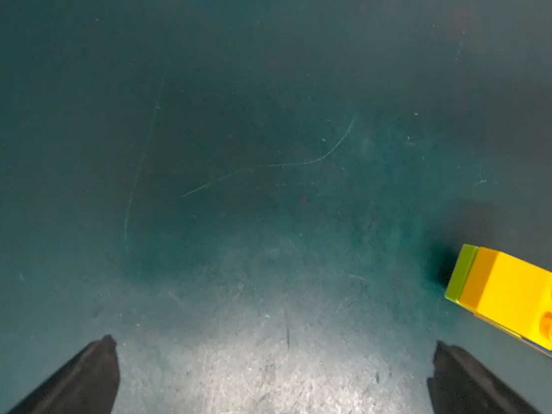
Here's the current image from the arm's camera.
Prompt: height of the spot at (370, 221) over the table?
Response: It's 0.0 centimetres up.

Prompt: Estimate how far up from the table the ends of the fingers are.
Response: I'd estimate 8.1 centimetres.

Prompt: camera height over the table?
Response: It's 17.7 centimetres up.

